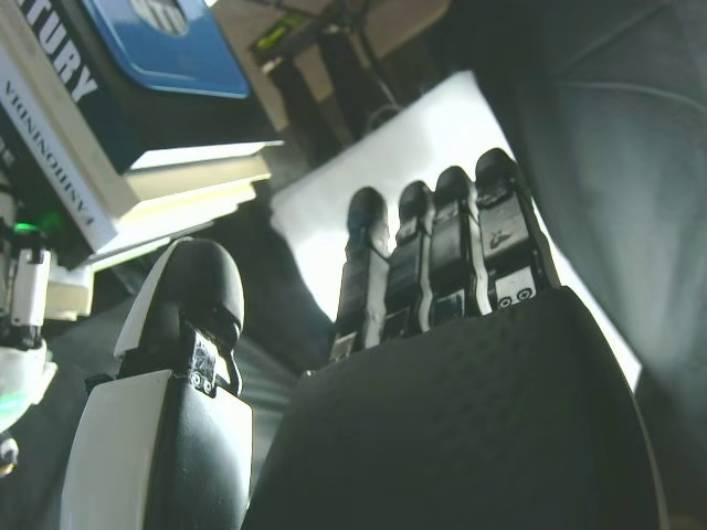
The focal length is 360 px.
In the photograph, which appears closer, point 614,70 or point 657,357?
point 614,70

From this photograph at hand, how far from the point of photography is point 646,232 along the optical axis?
0.59 meters

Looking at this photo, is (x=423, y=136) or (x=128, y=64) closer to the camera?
(x=128, y=64)

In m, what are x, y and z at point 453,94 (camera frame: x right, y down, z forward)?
(0.152, -0.378, 0.733)

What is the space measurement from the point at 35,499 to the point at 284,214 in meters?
0.80

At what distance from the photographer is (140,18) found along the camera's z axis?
0.953 ft

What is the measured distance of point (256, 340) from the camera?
114.0 cm

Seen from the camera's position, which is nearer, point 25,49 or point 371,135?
point 25,49

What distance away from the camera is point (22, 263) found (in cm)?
26.6

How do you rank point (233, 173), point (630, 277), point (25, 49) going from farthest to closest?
point (630, 277) → point (233, 173) → point (25, 49)

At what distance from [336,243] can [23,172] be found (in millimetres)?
731

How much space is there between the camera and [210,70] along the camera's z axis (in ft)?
1.10

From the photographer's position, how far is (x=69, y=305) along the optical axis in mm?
301

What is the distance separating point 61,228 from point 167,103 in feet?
0.43

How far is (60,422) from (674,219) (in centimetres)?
117.4

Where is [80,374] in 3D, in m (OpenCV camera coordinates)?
(-0.648, 0.203, 0.781)

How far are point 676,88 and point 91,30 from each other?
1.959 feet

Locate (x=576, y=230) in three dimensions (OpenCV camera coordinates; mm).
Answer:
(413, -108, 759)

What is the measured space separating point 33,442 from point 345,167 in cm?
86.0

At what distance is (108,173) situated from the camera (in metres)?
0.27

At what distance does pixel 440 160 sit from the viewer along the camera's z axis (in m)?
0.80

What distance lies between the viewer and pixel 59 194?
0.919ft

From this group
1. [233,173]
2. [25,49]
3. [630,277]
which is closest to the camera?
[25,49]
